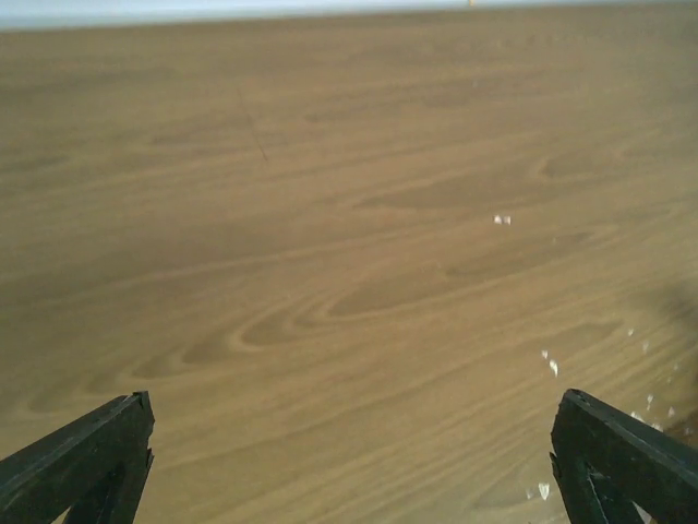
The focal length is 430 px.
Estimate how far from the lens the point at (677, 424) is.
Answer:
around 31.3 cm
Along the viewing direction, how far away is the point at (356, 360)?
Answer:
around 27.7 cm
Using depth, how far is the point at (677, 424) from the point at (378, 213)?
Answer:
around 27.1 cm
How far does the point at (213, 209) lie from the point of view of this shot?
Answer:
around 30.0 cm
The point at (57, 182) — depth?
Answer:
around 28.1 cm
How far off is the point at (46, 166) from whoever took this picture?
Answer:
around 28.5 cm
